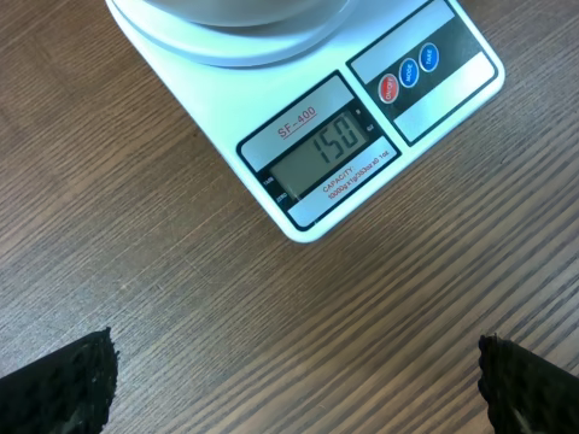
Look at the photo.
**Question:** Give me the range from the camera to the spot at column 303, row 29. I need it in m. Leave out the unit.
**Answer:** 0.191

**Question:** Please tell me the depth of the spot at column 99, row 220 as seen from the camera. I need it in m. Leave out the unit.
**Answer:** 0.215

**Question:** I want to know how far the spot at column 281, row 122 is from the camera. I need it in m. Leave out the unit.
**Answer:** 0.198

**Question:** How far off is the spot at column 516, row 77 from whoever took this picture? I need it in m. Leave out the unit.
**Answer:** 0.225

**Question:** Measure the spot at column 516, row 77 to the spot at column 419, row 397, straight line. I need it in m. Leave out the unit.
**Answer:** 0.192

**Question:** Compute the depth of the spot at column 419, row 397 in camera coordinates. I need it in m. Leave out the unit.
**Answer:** 0.204

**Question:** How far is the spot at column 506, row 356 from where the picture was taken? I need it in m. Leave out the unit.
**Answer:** 0.087

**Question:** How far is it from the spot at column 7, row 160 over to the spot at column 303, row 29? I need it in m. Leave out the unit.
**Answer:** 0.174

